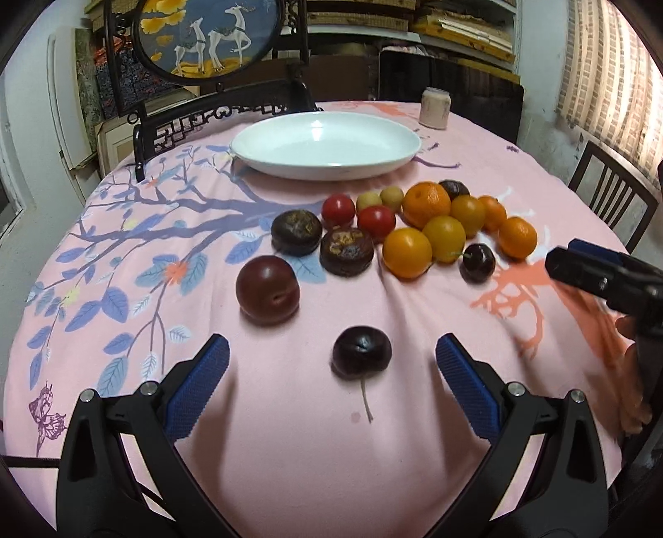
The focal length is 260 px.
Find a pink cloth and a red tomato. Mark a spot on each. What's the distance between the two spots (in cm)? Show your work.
Pink cloth: at (284, 449), depth ≈ 10.2 cm
Red tomato: at (339, 206), depth ≈ 20.8 cm
Gap in the image plane ≈ 14.5 cm
Depth gap = 20.8 - 10.2 = 10.6 cm
Distance = √(gap in the image plane² + depth gap²) = √(14.5² + 10.6²) = 18.0 cm
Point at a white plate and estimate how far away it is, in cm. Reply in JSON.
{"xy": [311, 146], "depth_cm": 34.6}
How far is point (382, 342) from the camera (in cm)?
12.3
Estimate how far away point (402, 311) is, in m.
0.160
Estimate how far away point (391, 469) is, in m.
0.093
